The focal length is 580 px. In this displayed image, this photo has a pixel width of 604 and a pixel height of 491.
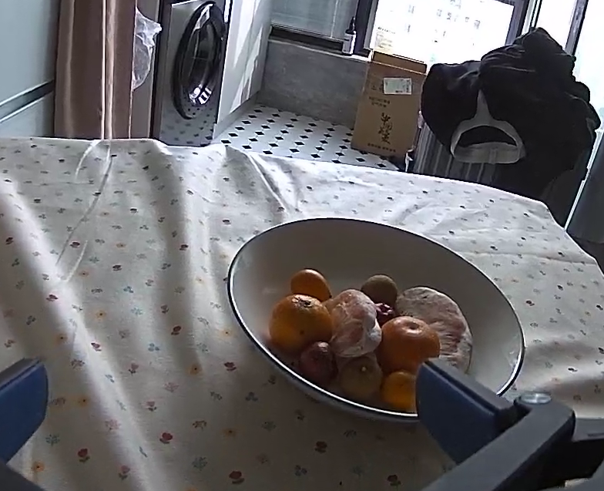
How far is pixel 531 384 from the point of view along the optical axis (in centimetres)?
39.6

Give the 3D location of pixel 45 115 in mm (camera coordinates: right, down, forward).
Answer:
(-589, -303, 1211)

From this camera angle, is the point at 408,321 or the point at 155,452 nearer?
the point at 155,452

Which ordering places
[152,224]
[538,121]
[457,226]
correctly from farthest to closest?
1. [538,121]
2. [457,226]
3. [152,224]

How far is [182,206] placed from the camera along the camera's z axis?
49.3 centimetres

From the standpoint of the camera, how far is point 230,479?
285 mm

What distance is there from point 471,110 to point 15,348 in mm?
1224

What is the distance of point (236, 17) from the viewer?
2.266 metres

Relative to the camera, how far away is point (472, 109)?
4.325 feet

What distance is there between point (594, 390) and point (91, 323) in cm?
37.6

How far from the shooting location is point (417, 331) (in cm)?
35.6

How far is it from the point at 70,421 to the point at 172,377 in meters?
0.073

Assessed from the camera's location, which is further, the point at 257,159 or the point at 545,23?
the point at 545,23

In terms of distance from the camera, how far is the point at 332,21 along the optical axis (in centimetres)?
290.8

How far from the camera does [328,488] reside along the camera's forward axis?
294 millimetres

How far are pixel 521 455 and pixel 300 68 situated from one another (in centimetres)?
300.1

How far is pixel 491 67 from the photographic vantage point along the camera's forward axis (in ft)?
4.287

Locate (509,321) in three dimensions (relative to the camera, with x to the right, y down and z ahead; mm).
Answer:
(152, 55, 396)

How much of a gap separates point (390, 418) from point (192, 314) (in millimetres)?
158

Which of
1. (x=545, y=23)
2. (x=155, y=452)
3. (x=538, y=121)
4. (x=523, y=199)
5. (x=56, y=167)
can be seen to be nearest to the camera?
(x=155, y=452)

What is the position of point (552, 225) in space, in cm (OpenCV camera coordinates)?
(30.5, -2.2, 64.8)

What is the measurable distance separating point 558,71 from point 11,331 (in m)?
1.325

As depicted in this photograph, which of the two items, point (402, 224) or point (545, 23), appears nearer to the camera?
point (402, 224)
